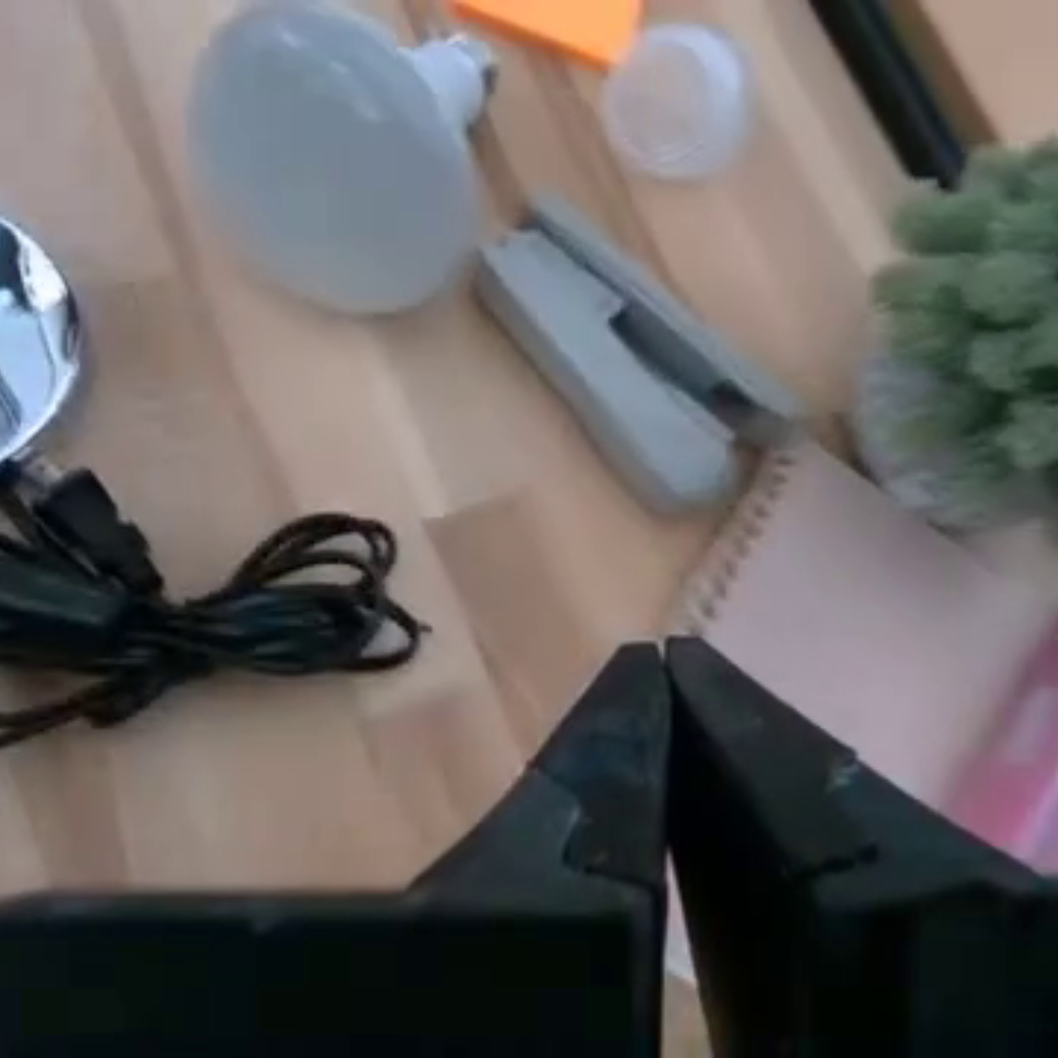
[request] 7 centimeters of clearance, enough for the grey stapler at column 648, row 371?
[reply] Yes
[request] How far does the grey stapler at column 648, row 371 extend at its longest? (in cm)
[reply] 11.0 centimeters
[request] Can you tell me which is farther away, the grey stapler at column 648, row 371 or the lightbulb at column 333, row 116?
[reply] The grey stapler
